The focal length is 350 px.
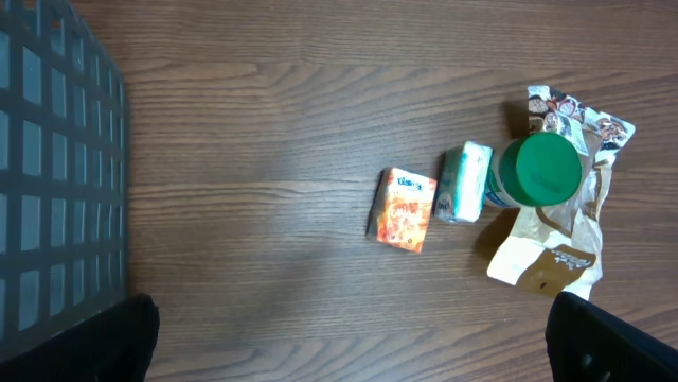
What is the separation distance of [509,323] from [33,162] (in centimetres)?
42.4

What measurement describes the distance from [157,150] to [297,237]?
0.524 feet

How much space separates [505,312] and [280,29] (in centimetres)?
38.9

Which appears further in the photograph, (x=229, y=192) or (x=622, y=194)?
(x=622, y=194)

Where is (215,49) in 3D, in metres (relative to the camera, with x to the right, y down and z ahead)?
(-0.127, -0.145, 0.347)

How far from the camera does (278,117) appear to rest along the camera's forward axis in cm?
35.2

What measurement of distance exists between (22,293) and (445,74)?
0.390 metres

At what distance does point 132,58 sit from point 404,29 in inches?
11.12

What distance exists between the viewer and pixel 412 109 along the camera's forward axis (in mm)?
375

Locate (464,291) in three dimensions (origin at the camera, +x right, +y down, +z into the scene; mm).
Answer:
(133, 107, 369)

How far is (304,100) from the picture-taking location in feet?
1.172

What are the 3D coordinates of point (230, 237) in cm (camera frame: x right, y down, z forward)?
(-10.8, 4.4, 33.7)

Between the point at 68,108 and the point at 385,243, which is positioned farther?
the point at 385,243

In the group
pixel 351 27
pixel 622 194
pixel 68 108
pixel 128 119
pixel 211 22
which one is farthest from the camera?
pixel 622 194

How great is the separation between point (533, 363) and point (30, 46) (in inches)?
19.37

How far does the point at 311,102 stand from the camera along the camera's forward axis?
358 millimetres

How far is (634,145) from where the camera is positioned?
1.360ft

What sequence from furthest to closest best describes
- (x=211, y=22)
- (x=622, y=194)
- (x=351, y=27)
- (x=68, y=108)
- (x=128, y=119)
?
(x=622, y=194) → (x=351, y=27) → (x=211, y=22) → (x=128, y=119) → (x=68, y=108)

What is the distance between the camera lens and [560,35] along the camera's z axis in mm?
410

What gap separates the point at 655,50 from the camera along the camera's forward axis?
1.409 feet

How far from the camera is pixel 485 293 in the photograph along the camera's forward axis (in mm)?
373

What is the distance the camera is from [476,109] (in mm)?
386

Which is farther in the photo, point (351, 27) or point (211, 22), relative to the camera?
point (351, 27)
